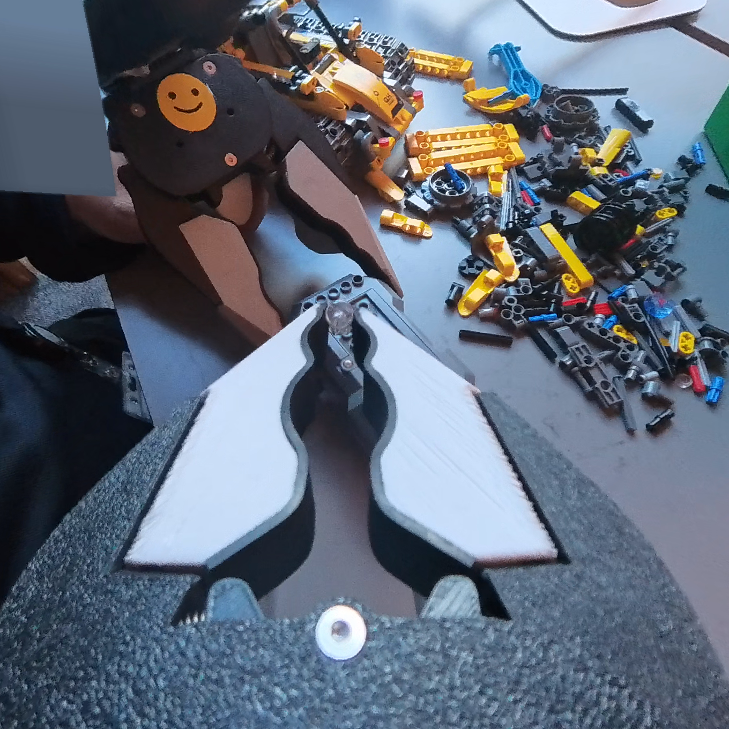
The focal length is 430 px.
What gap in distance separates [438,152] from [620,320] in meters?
0.184

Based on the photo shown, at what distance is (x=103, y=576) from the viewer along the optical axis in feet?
0.197

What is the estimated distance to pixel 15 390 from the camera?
228 mm

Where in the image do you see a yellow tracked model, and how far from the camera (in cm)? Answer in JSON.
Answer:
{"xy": [347, 81], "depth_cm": 30.0}

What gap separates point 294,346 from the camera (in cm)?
11.2

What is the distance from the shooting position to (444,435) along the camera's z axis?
0.087 metres

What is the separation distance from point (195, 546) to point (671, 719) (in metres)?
0.062

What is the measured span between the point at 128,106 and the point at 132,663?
0.699 ft

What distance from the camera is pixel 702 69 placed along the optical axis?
40.7cm

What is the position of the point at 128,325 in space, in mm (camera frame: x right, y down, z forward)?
(-153, -25, 269)

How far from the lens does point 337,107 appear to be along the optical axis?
0.294m

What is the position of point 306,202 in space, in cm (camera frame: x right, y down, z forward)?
(-3.2, -8.4, 22.2)

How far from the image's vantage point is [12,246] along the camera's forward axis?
28.8 centimetres

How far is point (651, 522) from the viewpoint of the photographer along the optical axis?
21.8cm

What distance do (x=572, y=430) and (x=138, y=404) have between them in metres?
0.259
